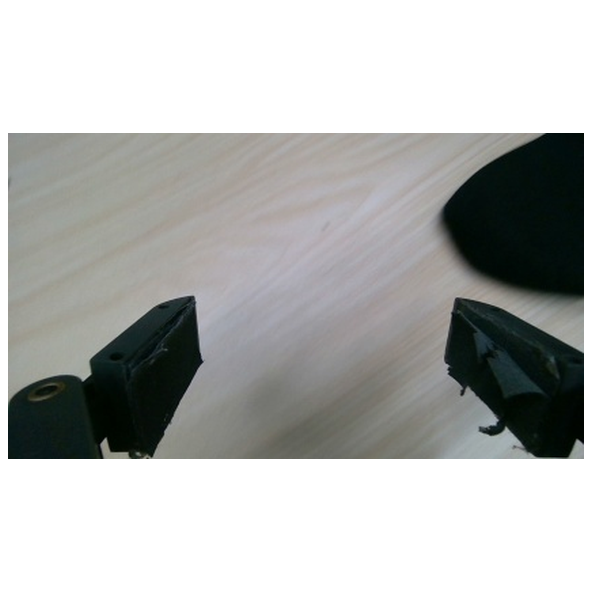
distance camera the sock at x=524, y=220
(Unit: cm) 14.9
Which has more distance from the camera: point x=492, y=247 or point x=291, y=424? point x=492, y=247
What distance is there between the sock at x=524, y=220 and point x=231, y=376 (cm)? 16.5
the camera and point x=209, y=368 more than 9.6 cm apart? yes
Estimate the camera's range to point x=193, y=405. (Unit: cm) 13.0
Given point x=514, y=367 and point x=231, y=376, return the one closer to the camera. point x=514, y=367
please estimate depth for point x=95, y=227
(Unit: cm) 17.6
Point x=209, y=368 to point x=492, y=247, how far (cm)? 14.8
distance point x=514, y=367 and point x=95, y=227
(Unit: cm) 21.1
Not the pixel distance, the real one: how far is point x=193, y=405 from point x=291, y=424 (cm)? 4.4
